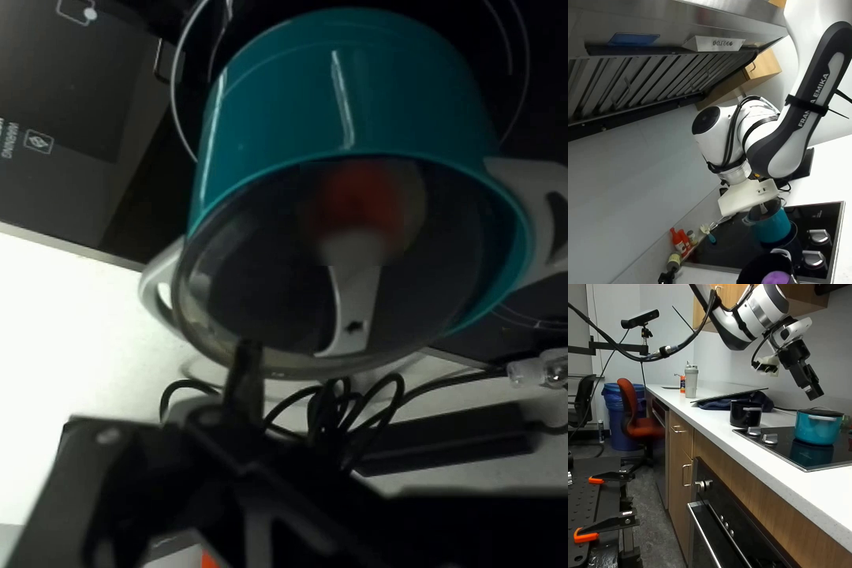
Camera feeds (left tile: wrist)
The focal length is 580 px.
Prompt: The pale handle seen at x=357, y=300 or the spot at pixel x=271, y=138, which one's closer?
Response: The spot at pixel x=271, y=138

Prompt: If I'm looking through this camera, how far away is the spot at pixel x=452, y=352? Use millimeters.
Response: 418 mm

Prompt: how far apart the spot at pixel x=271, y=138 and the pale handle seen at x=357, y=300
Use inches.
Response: 2.3 in

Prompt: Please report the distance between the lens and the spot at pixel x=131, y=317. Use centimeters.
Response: 37.8 cm

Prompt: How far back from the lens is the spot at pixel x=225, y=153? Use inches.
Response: 6.7 in

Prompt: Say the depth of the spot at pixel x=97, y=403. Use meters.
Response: 0.492 m

